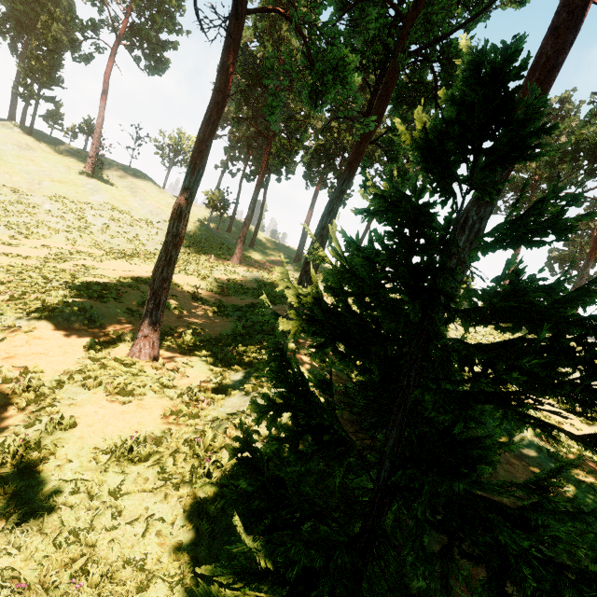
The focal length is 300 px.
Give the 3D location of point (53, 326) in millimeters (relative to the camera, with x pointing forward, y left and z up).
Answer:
(9953, 8165, -918)

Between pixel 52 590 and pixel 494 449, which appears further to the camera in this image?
pixel 52 590

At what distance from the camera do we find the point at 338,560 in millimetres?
2379

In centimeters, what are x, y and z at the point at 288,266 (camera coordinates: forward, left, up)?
(3753, 123, 405)

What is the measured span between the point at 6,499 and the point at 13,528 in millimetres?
428

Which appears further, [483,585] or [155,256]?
[155,256]

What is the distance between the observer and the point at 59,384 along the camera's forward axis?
282 inches

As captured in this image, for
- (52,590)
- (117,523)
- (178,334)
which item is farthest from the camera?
(178,334)

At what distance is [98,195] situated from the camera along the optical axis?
34.0m

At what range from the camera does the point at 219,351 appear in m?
11.2

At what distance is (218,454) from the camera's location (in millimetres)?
5770

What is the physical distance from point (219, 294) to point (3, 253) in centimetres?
1311

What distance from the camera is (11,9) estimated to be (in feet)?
144

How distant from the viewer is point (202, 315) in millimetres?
15523

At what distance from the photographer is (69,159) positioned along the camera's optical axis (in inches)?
1662

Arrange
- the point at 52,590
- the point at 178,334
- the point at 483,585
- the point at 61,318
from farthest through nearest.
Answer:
the point at 178,334 > the point at 61,318 > the point at 52,590 > the point at 483,585

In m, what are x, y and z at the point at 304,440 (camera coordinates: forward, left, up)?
(6.29, -0.13, -3.00)

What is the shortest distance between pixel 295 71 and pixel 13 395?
10223 mm

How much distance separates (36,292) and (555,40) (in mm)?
17982

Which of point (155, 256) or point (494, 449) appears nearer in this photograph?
point (494, 449)

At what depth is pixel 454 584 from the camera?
16.3 feet

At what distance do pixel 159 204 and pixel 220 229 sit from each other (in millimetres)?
10616

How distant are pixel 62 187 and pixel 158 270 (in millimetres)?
32931
